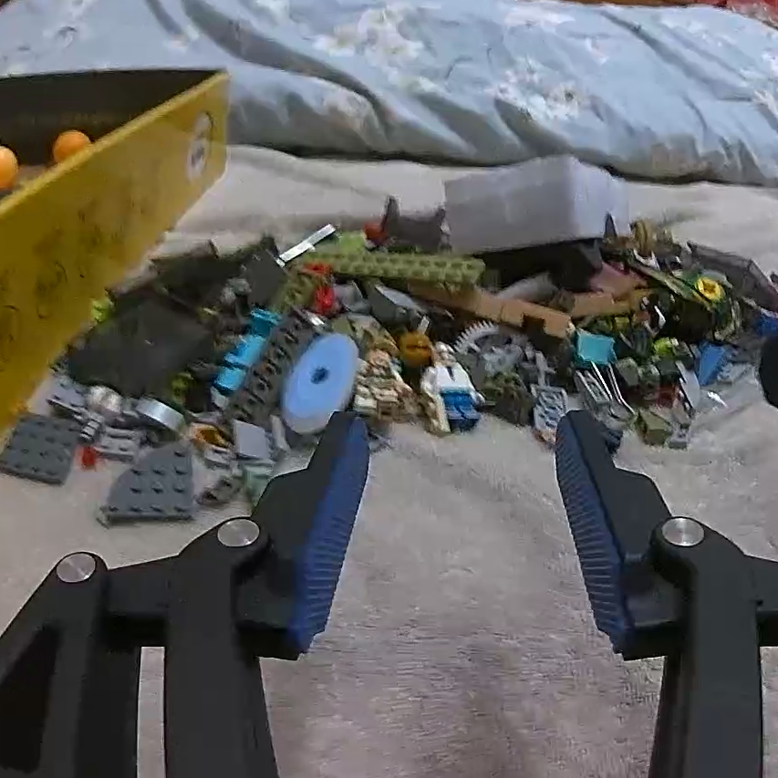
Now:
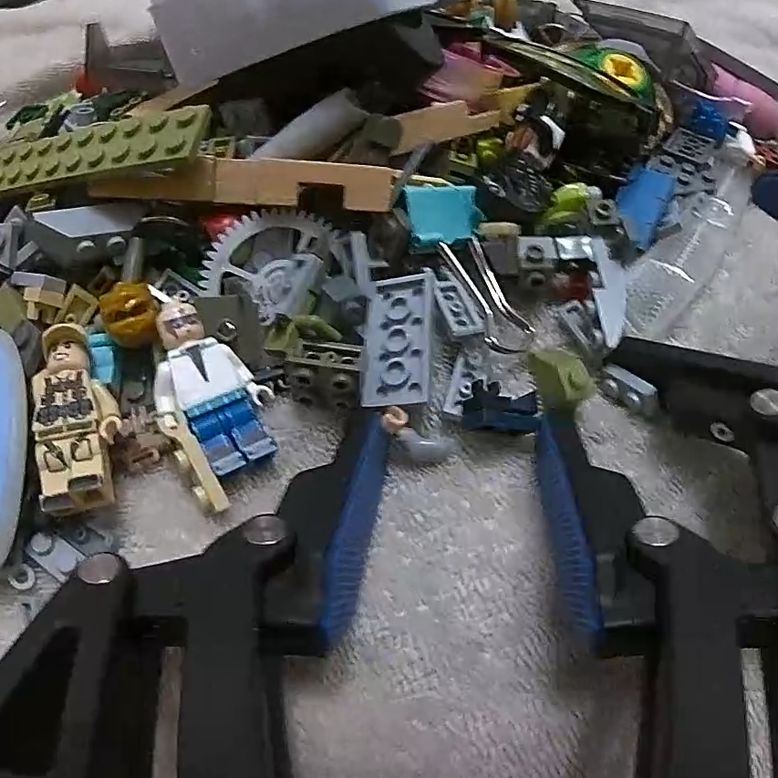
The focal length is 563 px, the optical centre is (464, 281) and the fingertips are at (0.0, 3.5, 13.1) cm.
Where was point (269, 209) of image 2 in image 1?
[500, 323]
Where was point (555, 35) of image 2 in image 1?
[675, 264]
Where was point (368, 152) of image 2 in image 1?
[557, 309]
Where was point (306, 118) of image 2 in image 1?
[524, 283]
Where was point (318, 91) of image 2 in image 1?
[531, 270]
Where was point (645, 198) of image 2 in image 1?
[708, 361]
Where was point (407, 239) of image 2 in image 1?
[572, 357]
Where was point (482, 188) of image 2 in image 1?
[618, 339]
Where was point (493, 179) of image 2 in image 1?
[624, 335]
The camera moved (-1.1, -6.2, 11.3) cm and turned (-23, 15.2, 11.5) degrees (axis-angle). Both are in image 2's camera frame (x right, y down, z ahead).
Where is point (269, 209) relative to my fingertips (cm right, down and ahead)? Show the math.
In image 1: (500, 323)
Lens distortion: small
Without the rotation = (500, 323) rotated by (23, -15.2, -11.5) degrees = (330, 96)
Disparity in y = 96 - 209 = -113 px
Pixels from centre = 96 - 281 = -185 px
Depth = (focal length · move down - pixels from centre · move ahead) / disparity = (563 · (-6.2) - (-185) · 11.3) / (-113) = (-3490.6 - (-2090.5)) / (-113) = -1400.1 / (-113) = 12.4 cm
Right of the camera ≈ -4.5 cm
Down from the camera ≈ -1.7 cm
Offset = (right, down, depth) - fingertips = (-4.5, -1.7, 12.4) - (0.0, 3.5, 13.1) = (-4.5, -5.2, -0.7) cm
If I closed now, would that point be between the fingertips? no
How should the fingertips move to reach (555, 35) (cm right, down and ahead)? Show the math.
In image 1: (675, 264)
Lens distortion: too large to triangulate
Depth ≈ 20.5 cm
Right of the camera ≈ 3.6 cm
Down from the camera ≈ -9.8 cm
Offset = (right, down, depth) - fingertips = (3.6, -9.8, 20.5) - (0.0, 3.5, 13.1) = (3.6, -13.3, 7.4) cm
If I closed now, would that point be between the fingertips? no
